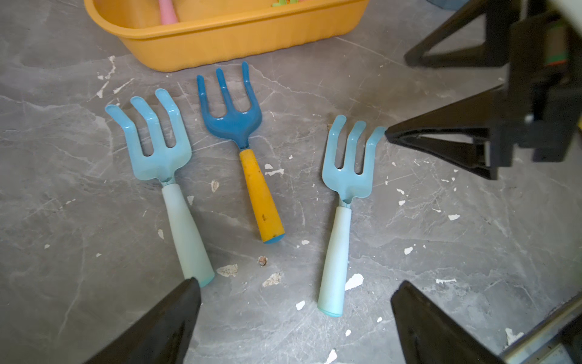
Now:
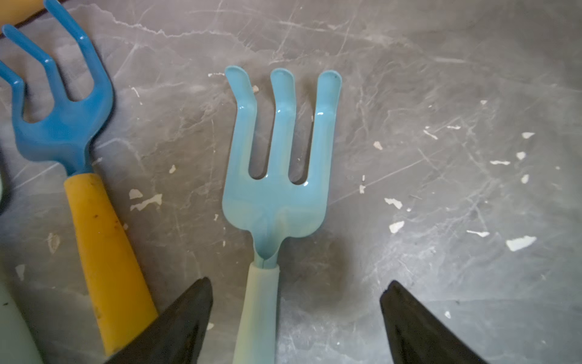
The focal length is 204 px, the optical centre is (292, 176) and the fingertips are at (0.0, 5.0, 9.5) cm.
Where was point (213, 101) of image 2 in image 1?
[314, 127]
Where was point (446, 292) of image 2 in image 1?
[423, 235]
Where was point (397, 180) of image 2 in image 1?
[402, 181]
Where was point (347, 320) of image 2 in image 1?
[378, 245]
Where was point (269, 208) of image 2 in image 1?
[345, 183]
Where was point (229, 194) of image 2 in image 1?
[326, 173]
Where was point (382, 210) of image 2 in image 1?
[395, 193]
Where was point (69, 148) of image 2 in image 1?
[237, 135]
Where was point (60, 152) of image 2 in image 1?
[231, 136]
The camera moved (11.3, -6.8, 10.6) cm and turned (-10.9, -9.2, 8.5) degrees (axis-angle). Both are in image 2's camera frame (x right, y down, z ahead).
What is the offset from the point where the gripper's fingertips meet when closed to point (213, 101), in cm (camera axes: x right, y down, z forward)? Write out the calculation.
In image 1: (314, 127)
Lens distortion: small
Without the rotation = (314, 127) rotated by (10.9, 9.2, -8.5) degrees = (339, 76)
Disparity in x = 339 - 213 = 126 px
Pixels from centre = 339 - 292 = 47 px
Depth = (focal length * move right - pixels from centre * move ahead) / disparity = (204 * 11.3 - 47 * 10.6) / 126 = (2305.2 - 498.2) / 126 = 1807 / 126 = 14.3 cm
Right of the camera ~ -5.6 cm
Down from the camera ~ -5.0 cm
Offset = (right, down, depth) - fingertips = (-5.6, -5.0, 14.3) - (0.0, 5.0, 9.5) = (-5.6, -10.0, 4.8) cm
Between the fingers? no
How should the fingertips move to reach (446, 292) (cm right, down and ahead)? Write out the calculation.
In image 1: (423, 235)
Lens distortion: small
Without the rotation = (423, 235) rotated by (10.9, 9.2, -8.5) degrees = (475, 175)
Disparity in y = 175 - 292 = -117 px
Pixels from centre = 175 - 176 = -1 px
Depth = (focal length * move down - pixels from centre * move ahead) / disparity = (204 * (-6.8) - (-1) * 10.6) / (-117) = (-1387.2 - (-10.6)) / (-117) = -1376.6 / (-117) = 11.8 cm
Right of the camera ~ 8.9 cm
Down from the camera ~ 6.3 cm
Offset = (right, down, depth) - fingertips = (8.9, 6.3, 11.8) - (0.0, 5.0, 9.5) = (8.9, 1.3, 2.3) cm
Between the fingers? no
